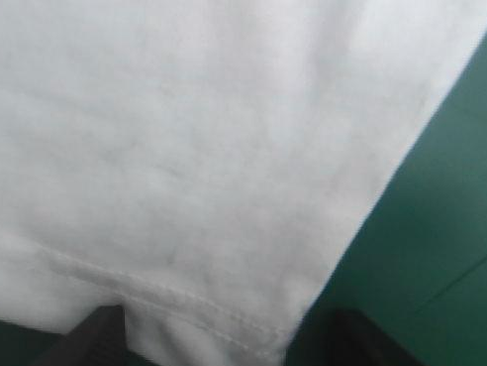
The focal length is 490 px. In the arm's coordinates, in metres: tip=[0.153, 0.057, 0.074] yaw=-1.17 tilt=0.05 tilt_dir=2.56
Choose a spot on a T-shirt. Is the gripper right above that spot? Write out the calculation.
T-shirt: at (156, 160)
Going straight down, the gripper lands at: (228, 343)
Offset right in the picture ≈ -0.017 m
Offset up in the picture ≈ 0.047 m
Picture right, in the arm's axes = (cos(yaw), sin(yaw)) = (cos(-1.17), sin(-1.17)) = (0.390, -0.921)
Picture up, in the arm's axes = (-sin(yaw), cos(yaw)) = (0.921, 0.390)
Move = offset right · picture right + offset up · picture up = -0.017 · (0.390, -0.921) + 0.047 · (0.921, 0.390) = (0.037, 0.034) m
Target = tip + move = (0.153, 0.057) + (0.037, 0.034) = (0.190, 0.091) m
Length of the move = √(0.037² + 0.034²) = 0.050 m
Lined up (within 0.02 m)? 0.050 ≥ 0.02, so no
